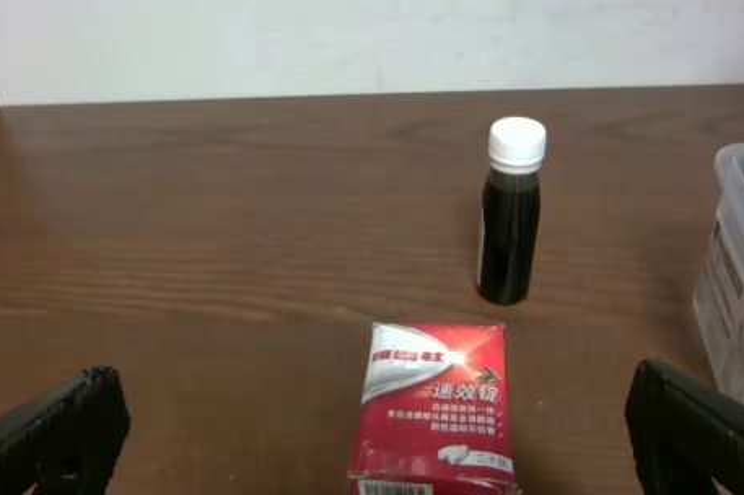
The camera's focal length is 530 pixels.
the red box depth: 22.1 centimetres
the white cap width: 2.9 centimetres
